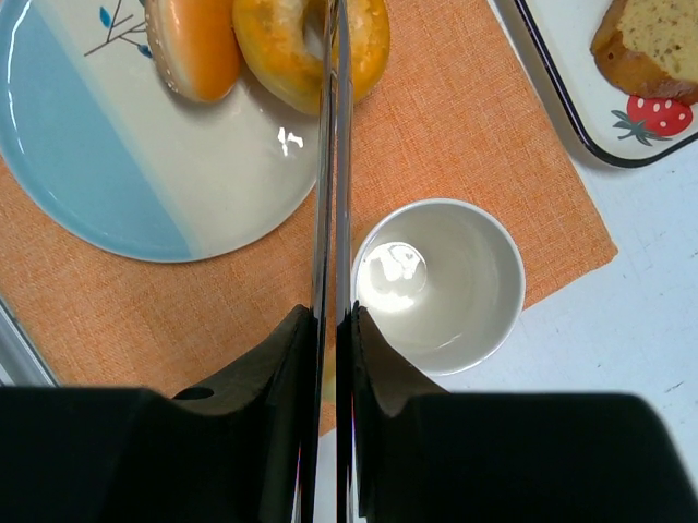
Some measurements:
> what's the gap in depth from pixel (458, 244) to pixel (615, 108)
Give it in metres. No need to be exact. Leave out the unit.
0.07
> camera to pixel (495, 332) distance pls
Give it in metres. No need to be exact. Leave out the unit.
0.20
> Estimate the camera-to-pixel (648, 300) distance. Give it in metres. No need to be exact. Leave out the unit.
0.32
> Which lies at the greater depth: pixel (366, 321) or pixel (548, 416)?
pixel (366, 321)
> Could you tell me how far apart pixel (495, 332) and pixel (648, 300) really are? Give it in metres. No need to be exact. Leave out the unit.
0.20
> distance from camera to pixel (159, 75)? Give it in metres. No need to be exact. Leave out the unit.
0.26
